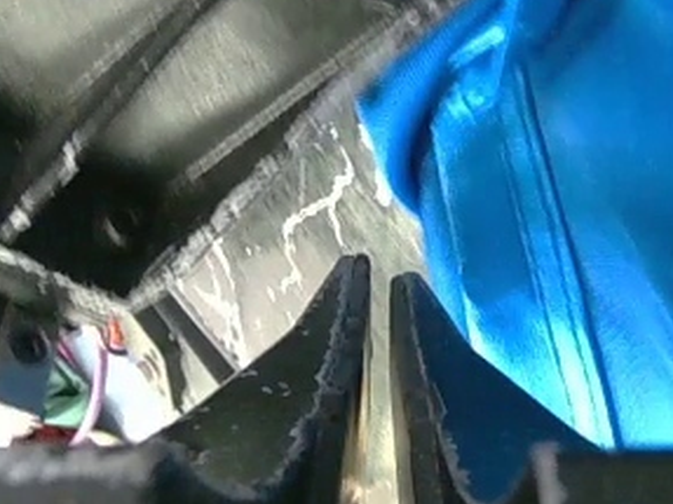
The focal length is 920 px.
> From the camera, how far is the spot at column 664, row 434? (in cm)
~11.3 cm
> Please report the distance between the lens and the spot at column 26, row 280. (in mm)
~130 mm
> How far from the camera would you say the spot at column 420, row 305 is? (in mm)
~119 mm
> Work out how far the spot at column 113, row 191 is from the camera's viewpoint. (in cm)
~13.5 cm
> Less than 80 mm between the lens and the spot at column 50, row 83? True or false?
False
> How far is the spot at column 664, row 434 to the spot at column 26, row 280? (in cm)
~8.7 cm
